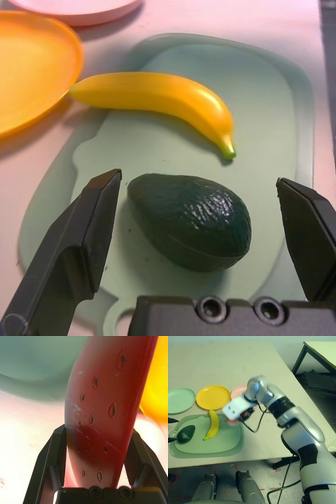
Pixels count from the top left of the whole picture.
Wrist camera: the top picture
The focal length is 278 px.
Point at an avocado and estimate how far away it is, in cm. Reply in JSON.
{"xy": [190, 220], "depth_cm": 16.3}
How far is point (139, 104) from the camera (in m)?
0.271
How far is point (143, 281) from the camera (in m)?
0.194
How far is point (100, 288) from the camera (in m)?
0.192
